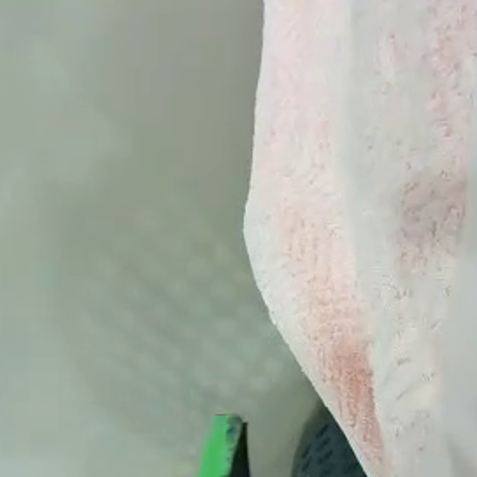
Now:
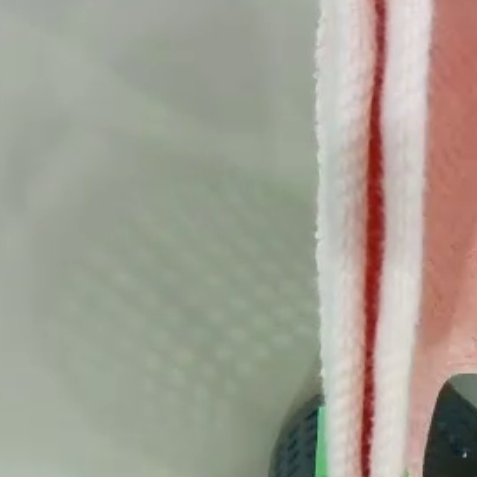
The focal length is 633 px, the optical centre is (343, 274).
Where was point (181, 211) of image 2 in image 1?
[211, 204]
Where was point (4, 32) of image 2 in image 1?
[34, 11]
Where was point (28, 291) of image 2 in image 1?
[46, 281]
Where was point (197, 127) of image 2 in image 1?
[232, 118]
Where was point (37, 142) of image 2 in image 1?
[64, 127]
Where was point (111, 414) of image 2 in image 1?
[126, 411]
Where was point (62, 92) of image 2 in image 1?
[93, 75]
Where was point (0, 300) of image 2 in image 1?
[16, 289]
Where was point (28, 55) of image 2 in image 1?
[59, 35]
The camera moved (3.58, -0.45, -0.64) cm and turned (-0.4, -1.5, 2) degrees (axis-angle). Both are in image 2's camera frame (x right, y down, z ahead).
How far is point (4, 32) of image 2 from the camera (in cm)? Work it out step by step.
In image 1: (34, 11)
Lens distortion: too large to triangulate
Estimated depth ≈ 40.8 cm
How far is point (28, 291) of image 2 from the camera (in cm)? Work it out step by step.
In image 1: (46, 281)
Lens distortion: too large to triangulate
Estimated depth ≈ 46.6 cm
